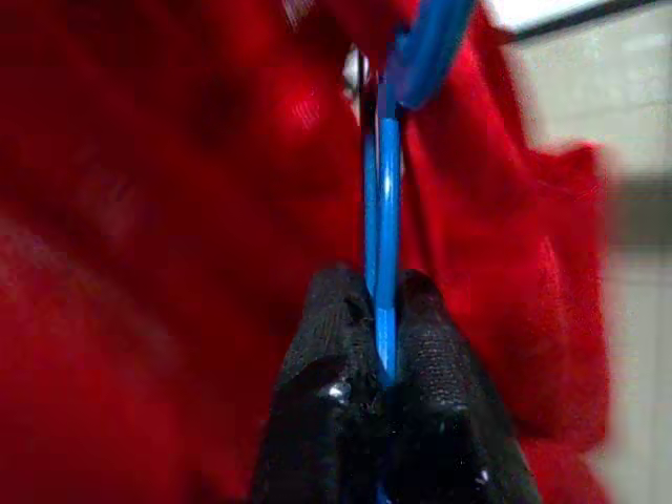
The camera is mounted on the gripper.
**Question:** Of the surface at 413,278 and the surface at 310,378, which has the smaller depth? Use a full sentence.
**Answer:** Between the surface at 413,278 and the surface at 310,378, the one more in the foreground is the surface at 310,378.

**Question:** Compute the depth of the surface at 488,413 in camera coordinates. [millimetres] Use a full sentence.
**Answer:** The photo places the surface at 488,413 at a depth of 61 mm.

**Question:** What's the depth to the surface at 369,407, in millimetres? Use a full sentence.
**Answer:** From the viewpoint of this photo, the surface at 369,407 is 61 mm away.

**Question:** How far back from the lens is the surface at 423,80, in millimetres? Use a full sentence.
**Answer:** From the lens, the surface at 423,80 is about 67 mm away.

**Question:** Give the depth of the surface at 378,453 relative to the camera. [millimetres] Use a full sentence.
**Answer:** In this image, the depth of the surface at 378,453 is roughly 61 mm.

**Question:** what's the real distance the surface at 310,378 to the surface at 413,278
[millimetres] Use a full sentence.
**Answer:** As the crow flies, the surface at 310,378 to the surface at 413,278 is 32 mm.

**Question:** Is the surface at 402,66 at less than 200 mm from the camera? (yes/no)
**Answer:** Yes

